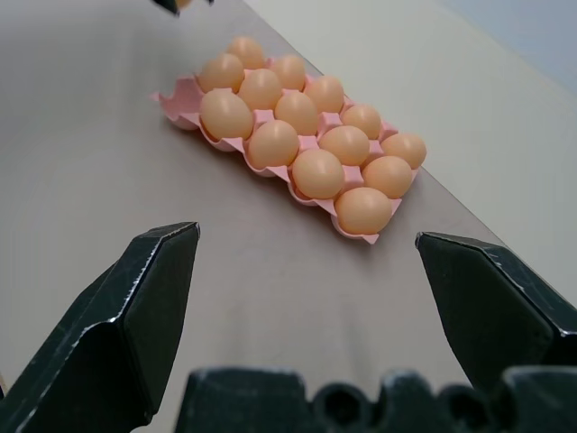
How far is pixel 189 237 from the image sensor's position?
0.09m

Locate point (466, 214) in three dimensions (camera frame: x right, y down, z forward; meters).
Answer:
(0.181, -0.001, 0.352)

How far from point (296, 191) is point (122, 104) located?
0.18 metres

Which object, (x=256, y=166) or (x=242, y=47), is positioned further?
(x=242, y=47)

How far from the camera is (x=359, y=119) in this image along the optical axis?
329mm

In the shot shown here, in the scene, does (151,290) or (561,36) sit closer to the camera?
(151,290)

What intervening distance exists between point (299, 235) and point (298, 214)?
23 millimetres

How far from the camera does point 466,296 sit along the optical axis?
0.258ft

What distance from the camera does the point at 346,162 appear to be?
301mm

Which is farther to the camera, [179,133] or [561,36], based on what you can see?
[561,36]

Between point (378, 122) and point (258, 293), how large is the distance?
197mm

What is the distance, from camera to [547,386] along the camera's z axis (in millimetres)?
49

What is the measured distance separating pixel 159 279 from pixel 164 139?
268 millimetres

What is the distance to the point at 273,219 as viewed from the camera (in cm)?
29.2

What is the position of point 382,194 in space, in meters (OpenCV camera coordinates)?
(0.078, -0.017, 0.283)

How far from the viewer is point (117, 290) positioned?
61 millimetres

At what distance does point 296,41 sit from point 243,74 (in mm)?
184

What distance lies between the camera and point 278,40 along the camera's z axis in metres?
0.47

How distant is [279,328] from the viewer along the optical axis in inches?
9.26

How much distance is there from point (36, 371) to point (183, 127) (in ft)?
0.95

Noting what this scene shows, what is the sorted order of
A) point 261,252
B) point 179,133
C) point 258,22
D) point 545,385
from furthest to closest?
point 258,22 > point 179,133 > point 261,252 > point 545,385

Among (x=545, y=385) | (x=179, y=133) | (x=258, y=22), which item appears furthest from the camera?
(x=258, y=22)

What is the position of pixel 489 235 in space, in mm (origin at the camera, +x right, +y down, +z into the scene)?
(198, 20, 340)
